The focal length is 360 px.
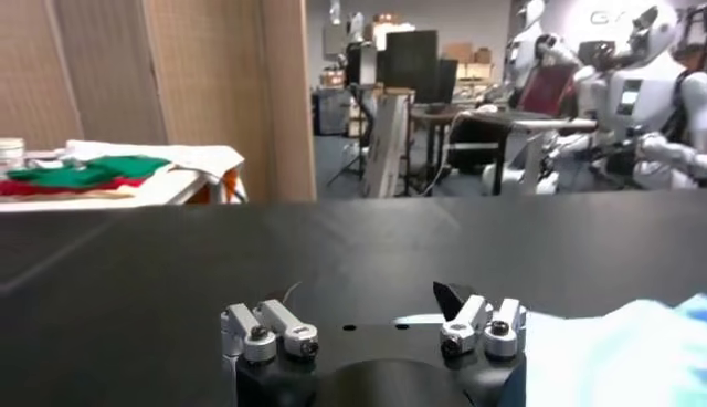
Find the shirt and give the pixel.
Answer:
[619, 355]

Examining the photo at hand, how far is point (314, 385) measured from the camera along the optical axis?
5.45 inches
